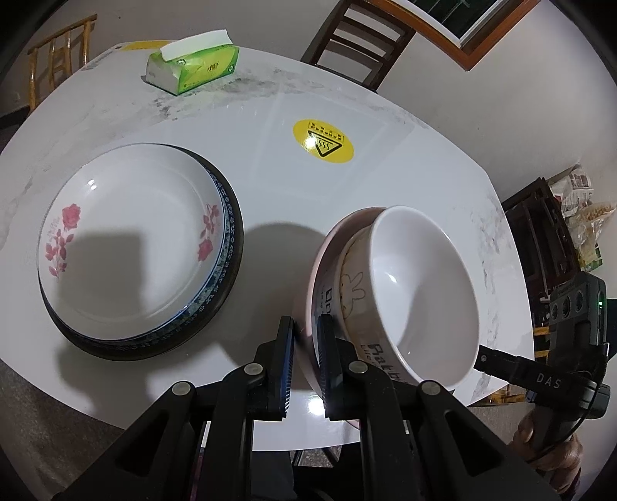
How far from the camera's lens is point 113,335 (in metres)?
0.112

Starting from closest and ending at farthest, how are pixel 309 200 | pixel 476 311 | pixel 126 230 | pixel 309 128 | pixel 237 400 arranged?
pixel 237 400, pixel 476 311, pixel 126 230, pixel 309 200, pixel 309 128

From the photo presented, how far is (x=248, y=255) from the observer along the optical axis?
8.28 inches

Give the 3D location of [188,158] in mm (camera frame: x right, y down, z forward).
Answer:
(-104, -90, 175)

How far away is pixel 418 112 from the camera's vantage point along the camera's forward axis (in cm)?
103.0

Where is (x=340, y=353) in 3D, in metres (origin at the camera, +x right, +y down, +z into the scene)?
(0.013, 0.036, 0.088)

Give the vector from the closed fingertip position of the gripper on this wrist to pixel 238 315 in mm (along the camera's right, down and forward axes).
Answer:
(-57, 9, 57)

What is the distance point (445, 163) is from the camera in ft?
1.581

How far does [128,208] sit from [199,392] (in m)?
0.195

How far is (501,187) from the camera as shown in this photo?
150.7cm

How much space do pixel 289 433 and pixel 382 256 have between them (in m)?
0.165

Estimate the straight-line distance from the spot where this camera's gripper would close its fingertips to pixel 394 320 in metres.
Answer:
0.075

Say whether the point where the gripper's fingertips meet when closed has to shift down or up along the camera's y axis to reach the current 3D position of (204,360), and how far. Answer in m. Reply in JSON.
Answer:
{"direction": "down", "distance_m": 0.043}

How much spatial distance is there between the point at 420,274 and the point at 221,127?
0.284 m

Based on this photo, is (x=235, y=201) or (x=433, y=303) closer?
(x=433, y=303)

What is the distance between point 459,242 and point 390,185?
171 mm

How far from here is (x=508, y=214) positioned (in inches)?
64.68

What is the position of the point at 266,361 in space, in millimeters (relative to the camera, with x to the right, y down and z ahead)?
(-16, 38, 84)

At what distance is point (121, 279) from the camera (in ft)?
0.496

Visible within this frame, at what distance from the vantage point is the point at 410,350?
0.526 ft

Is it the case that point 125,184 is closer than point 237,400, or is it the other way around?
point 237,400

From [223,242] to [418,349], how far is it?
168 millimetres

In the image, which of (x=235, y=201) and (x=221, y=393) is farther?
(x=235, y=201)

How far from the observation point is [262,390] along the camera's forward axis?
0.070 m

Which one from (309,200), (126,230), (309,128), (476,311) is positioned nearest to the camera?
(476,311)

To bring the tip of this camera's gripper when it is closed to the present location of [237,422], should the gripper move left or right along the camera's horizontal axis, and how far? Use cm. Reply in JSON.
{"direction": "left", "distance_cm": 1.9}

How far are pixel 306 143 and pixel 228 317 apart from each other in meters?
0.248
